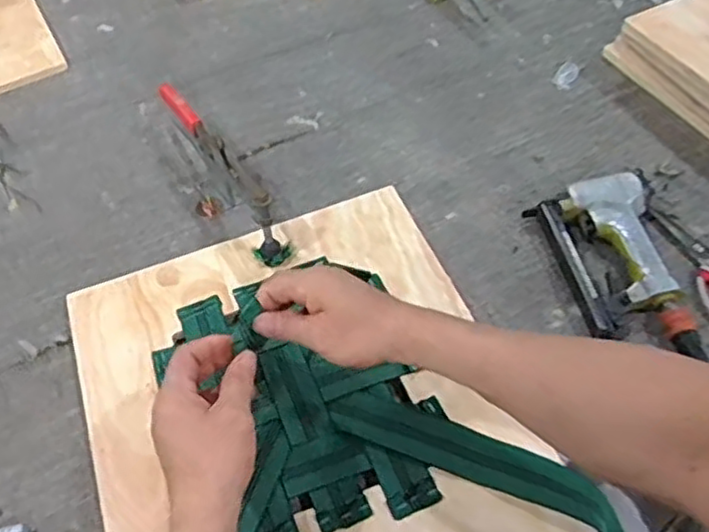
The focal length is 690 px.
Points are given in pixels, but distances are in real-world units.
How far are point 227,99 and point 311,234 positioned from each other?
0.299 meters

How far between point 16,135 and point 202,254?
38.0 centimetres

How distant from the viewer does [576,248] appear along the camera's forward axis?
2.620 feet

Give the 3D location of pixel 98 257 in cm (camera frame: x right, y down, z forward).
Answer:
(-30.8, -1.0, 81.3)

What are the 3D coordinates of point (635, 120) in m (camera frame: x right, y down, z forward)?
(0.369, -0.191, 0.930)

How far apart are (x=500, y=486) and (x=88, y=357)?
429 mm

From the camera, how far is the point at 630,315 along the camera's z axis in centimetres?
75.1

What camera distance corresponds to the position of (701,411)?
1.417 feet

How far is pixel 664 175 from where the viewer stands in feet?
2.843

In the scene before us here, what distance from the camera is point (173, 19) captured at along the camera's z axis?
3.589 ft

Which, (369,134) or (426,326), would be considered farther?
(369,134)

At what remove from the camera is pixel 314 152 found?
914mm

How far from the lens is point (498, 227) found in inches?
32.51

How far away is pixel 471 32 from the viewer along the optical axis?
1.067m

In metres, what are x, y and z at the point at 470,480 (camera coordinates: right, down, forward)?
(0.104, 0.193, 0.627)

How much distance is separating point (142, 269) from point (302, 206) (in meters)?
0.210

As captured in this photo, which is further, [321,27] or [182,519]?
[321,27]

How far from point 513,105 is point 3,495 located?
2.543 ft

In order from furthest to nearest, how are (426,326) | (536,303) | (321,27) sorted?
1. (321,27)
2. (536,303)
3. (426,326)

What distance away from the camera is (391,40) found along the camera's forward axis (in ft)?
3.503

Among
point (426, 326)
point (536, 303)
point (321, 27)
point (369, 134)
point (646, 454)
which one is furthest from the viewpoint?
point (321, 27)

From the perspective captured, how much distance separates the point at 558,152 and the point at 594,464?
1.643 feet

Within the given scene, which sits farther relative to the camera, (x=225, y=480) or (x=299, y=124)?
(x=299, y=124)
